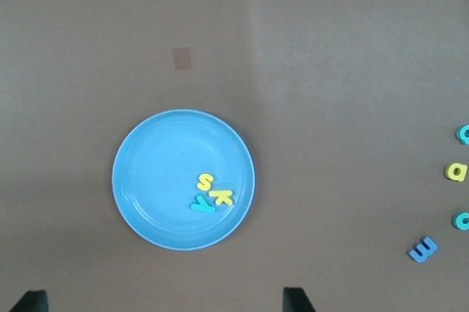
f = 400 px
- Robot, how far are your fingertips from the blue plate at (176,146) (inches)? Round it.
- Approx. 16 in
